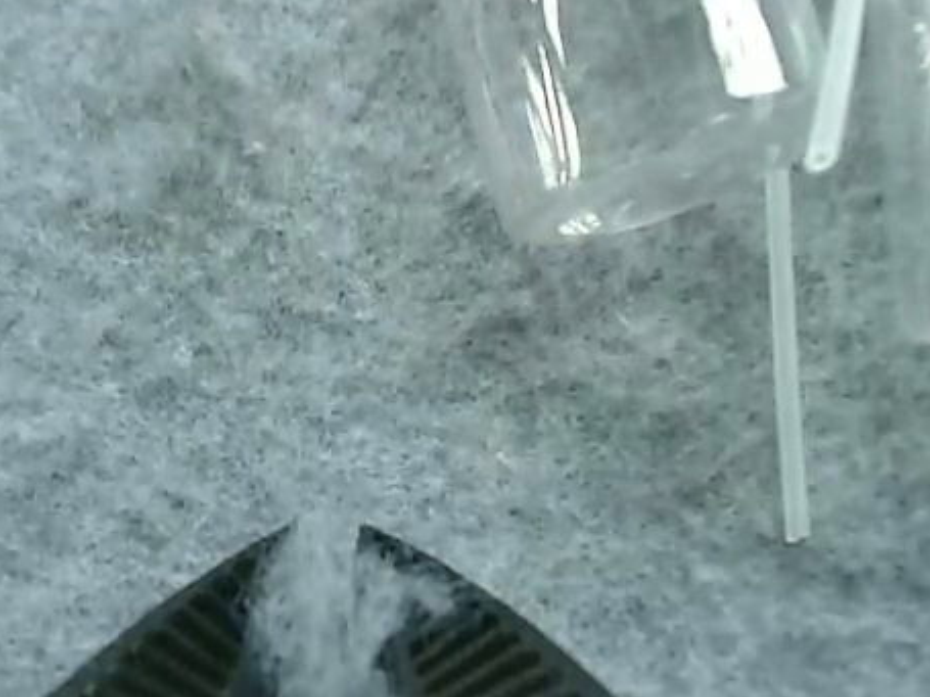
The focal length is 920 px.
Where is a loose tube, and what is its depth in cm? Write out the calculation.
Position in the image: (787, 338)
Opposite edges: (775, 171), (796, 542)
Size in the image = √((796 - 775)² + (542 - 171)²) = 372 px
Real size ≈ 5.5 cm
Depth = focal length × real size / size in the image = 920 × 5.5 / 372 = 13.6 cm
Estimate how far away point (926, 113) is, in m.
0.137
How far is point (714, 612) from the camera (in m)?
0.133
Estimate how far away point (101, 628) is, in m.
0.138
